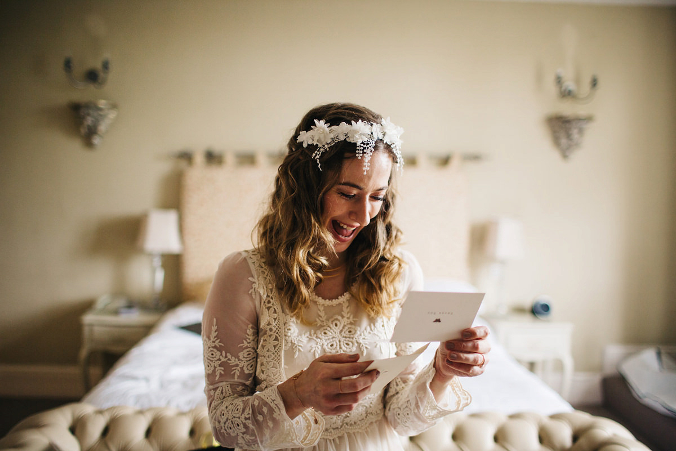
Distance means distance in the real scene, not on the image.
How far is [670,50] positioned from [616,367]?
2.40 metres

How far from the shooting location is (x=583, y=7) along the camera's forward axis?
3.04 meters

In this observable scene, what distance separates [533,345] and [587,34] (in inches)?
89.7

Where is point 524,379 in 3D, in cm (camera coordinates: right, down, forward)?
(89, 73, 198)

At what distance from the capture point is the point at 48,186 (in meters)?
2.95

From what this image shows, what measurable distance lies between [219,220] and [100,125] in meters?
1.03

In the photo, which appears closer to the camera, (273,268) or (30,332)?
(273,268)

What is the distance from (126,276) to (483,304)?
258 centimetres

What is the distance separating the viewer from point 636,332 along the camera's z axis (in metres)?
3.22

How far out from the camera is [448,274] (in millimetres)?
3025

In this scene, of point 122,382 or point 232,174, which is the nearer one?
point 122,382

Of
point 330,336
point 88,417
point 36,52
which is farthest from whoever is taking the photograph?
point 36,52

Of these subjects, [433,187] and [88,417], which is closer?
[88,417]

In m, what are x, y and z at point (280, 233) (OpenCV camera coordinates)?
(-0.15, 0.02, 1.06)

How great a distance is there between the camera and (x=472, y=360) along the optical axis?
0.91 metres

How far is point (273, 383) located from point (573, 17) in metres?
3.37

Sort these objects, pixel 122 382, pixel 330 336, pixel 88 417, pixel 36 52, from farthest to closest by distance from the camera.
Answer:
pixel 36 52
pixel 122 382
pixel 88 417
pixel 330 336

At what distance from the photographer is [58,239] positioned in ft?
9.77

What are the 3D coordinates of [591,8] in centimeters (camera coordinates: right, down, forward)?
(185, -158, 304)

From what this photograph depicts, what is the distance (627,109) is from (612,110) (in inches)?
4.7

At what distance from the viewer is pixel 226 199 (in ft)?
9.73

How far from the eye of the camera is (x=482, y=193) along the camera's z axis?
3.10m

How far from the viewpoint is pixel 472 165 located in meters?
3.09
